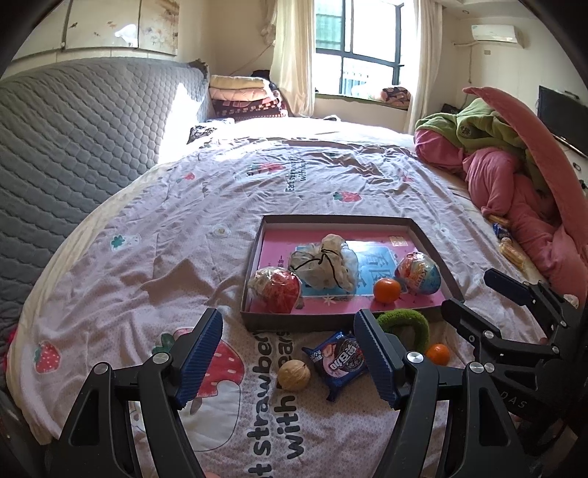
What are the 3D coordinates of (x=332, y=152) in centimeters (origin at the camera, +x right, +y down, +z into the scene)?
(16.0, -37.7, 79.0)

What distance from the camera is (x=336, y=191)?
0.555 meters

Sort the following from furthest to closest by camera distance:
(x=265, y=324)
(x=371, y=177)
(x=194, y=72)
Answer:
(x=194, y=72) → (x=371, y=177) → (x=265, y=324)

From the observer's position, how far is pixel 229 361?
0.724 ft

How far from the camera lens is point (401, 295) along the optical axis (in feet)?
0.961

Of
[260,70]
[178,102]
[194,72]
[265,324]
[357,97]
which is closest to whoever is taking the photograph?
[265,324]

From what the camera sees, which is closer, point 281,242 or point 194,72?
point 281,242

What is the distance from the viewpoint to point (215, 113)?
156.7 cm

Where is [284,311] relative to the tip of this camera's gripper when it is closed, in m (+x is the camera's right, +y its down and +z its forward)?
(-0.006, 0.033, 0.122)

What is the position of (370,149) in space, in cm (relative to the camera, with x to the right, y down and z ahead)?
(34.1, -43.8, 85.2)

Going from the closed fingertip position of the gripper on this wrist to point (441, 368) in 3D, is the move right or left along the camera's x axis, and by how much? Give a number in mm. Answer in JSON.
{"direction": "right", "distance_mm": 60}

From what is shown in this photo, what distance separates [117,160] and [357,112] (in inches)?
107.33

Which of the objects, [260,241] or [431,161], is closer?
[260,241]

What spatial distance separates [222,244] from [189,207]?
6.43 inches

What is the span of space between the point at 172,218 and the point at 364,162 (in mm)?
632

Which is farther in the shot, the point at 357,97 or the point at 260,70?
the point at 357,97

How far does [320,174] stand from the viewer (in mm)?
629

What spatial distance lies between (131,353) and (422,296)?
0.394 meters

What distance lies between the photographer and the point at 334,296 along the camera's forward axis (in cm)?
29.8

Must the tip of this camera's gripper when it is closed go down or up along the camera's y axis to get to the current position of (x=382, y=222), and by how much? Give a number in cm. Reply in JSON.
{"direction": "up", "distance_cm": 9.3}

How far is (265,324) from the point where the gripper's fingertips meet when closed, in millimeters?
138

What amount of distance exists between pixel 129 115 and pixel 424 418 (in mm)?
1052

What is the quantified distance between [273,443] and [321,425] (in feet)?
0.164

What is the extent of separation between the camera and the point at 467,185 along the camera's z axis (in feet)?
2.291

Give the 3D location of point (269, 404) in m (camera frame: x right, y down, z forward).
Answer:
(-0.021, 0.153, 0.191)

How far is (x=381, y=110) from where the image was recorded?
7.680ft

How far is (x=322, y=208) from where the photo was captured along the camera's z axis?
1.620 feet
